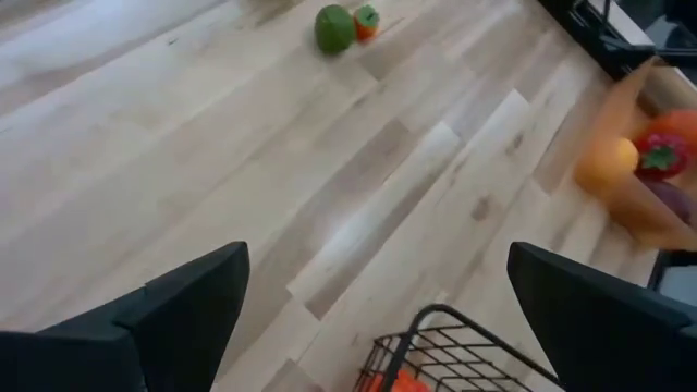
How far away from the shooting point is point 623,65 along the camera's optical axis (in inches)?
22.89

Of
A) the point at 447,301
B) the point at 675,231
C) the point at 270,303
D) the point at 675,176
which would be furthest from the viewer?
the point at 675,176

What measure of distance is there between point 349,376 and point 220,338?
0.869 feet

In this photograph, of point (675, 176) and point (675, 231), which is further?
point (675, 176)

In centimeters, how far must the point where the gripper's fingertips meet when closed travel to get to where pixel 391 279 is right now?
26.1

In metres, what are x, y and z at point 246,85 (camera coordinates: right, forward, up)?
(-0.109, 0.369, 0.119)

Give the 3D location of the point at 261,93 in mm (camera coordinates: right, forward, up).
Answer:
(-94, 372, 112)

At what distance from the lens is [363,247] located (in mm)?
360

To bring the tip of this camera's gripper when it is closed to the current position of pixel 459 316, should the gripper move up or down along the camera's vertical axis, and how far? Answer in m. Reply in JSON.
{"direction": "down", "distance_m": 0.061}

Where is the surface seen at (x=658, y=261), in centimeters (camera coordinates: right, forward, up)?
(44.2, 50.1, -9.0)

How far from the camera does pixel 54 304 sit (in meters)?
0.265

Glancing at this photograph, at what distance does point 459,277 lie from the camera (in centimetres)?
38.7

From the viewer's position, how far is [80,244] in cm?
28.1

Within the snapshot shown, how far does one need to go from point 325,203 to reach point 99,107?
0.223 m

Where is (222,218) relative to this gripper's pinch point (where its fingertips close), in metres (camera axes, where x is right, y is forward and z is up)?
(-0.127, 0.213, 0.002)

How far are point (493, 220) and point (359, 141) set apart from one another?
0.620 feet

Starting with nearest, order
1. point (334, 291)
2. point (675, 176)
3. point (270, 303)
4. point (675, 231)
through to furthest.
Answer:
point (270, 303)
point (334, 291)
point (675, 231)
point (675, 176)

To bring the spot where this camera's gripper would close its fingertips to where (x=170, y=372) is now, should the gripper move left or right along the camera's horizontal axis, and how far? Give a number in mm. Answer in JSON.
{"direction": "left", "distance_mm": 46}

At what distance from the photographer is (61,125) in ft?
0.987

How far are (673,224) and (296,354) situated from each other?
49.4cm

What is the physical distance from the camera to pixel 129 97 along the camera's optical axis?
1.070ft

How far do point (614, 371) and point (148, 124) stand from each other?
366 mm

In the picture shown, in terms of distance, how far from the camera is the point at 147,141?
32.1 cm

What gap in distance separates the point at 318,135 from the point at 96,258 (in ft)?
0.751

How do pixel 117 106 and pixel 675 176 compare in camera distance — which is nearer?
pixel 117 106

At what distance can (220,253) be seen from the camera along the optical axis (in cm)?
9.6

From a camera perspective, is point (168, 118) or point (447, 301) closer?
point (168, 118)
